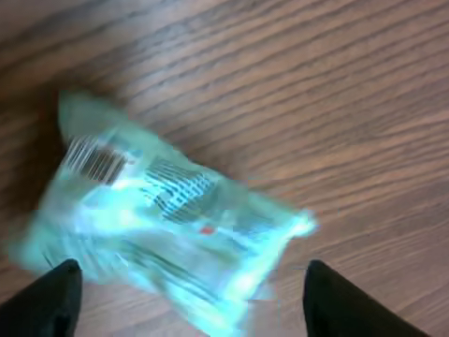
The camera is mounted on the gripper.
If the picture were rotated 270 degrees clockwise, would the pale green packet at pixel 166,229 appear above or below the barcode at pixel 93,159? above
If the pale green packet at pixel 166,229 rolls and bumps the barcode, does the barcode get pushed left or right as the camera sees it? left
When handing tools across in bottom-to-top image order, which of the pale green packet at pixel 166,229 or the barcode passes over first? the pale green packet
